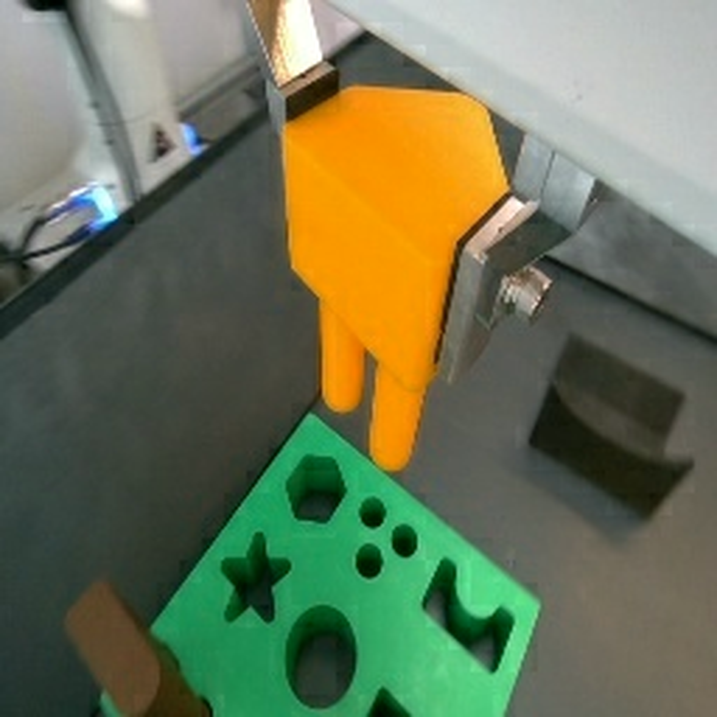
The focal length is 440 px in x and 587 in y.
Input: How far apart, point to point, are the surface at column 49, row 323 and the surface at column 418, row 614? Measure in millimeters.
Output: Approx. 333 millimeters.
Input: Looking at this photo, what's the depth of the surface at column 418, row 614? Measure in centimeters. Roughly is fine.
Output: Approx. 33 centimeters.
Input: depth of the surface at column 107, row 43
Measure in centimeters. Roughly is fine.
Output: Approx. 47 centimeters.
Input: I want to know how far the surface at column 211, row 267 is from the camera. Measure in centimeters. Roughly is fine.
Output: Approx. 42 centimeters.
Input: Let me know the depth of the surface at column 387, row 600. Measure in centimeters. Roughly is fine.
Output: Approx. 33 centimeters.
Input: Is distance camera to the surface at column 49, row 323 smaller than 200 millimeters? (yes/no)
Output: No.
